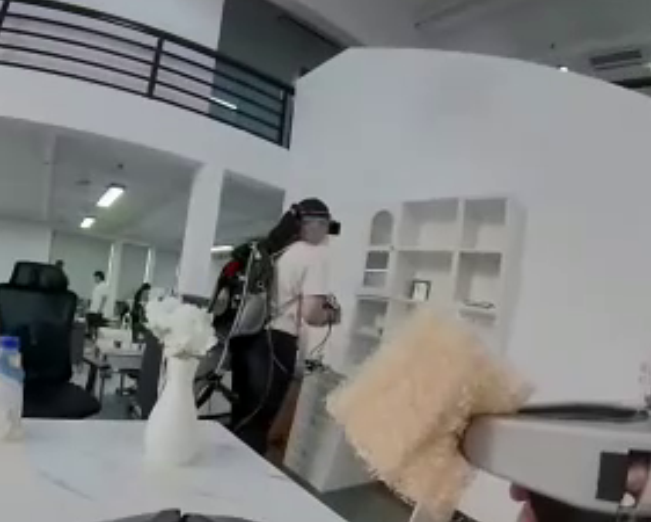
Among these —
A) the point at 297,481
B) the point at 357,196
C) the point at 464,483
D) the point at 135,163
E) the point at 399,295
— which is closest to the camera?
the point at 464,483

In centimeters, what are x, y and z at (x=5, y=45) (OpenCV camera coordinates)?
(-250.0, -216.9, 211.7)

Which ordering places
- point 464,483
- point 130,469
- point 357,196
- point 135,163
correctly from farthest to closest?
point 135,163
point 357,196
point 130,469
point 464,483

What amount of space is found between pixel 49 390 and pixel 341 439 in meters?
1.78

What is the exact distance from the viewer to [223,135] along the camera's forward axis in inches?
141.24

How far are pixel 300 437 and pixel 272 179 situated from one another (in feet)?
8.98

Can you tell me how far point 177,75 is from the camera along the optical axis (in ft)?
11.17

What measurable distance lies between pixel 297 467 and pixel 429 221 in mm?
1943

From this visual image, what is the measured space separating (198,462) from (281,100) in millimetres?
4408

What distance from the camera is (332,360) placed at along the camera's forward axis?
8.780 feet

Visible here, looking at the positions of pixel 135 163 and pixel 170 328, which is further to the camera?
pixel 135 163

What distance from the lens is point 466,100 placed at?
2621 millimetres

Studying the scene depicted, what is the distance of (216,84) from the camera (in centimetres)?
374.3

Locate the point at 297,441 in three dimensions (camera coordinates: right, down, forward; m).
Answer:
(-0.122, 1.209, 2.217)

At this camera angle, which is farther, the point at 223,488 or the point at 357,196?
the point at 357,196

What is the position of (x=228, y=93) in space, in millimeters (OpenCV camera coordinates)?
(-941, -1877, 3769)

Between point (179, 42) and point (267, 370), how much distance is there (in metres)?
3.61

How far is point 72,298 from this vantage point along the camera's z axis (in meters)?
1.69

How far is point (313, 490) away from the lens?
6.553 ft

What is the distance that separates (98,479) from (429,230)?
8.499ft

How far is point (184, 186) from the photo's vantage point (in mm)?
4221

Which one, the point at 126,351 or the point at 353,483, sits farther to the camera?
the point at 126,351

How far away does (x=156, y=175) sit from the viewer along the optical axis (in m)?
3.88
